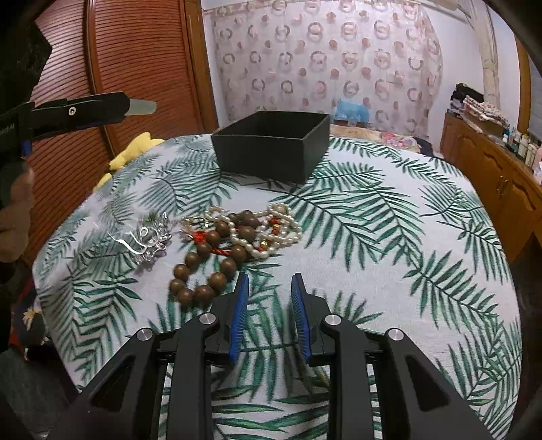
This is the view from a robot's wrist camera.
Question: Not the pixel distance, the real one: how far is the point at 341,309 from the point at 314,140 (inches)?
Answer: 7.5

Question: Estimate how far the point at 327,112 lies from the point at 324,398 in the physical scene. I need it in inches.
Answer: 86.0

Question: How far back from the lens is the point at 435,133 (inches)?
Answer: 55.5

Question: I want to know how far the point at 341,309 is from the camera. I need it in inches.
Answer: 5.0

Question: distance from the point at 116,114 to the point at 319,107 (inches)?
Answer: 83.5

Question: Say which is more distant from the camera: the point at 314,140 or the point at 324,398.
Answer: point at 314,140

